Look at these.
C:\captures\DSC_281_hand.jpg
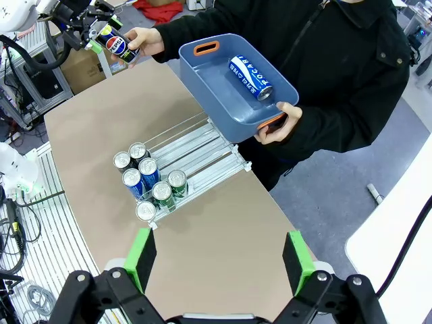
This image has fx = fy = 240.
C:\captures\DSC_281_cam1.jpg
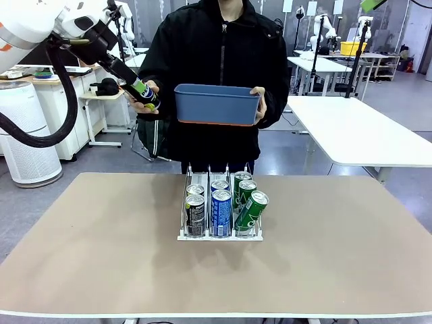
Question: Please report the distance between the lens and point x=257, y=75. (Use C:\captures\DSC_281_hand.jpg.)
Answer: ~23.0 in

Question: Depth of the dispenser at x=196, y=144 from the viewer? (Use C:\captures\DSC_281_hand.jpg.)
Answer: ~32.9 in

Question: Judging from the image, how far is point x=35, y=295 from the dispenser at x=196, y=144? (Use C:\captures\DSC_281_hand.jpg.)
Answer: ~35.2 in

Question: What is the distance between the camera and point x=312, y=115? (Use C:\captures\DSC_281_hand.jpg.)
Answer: ~21.5 in

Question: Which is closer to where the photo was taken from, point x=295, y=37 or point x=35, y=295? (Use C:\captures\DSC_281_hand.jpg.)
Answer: Point x=295, y=37

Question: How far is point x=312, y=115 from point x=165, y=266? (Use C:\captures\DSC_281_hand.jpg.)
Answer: ~23.0 in

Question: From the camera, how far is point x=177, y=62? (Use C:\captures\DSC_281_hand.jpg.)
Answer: ~85.0 in

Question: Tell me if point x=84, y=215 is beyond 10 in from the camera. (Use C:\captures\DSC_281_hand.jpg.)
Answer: Yep

